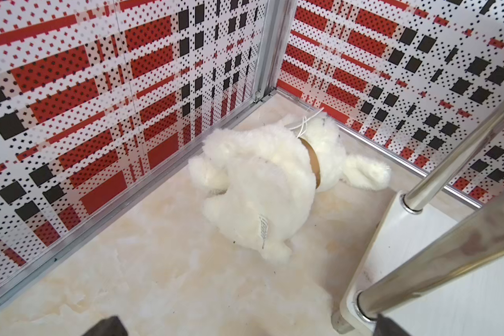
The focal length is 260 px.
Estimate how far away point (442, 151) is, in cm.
50.4
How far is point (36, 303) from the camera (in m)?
0.280
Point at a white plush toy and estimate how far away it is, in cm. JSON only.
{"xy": [264, 169], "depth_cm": 28.2}
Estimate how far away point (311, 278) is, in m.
0.342
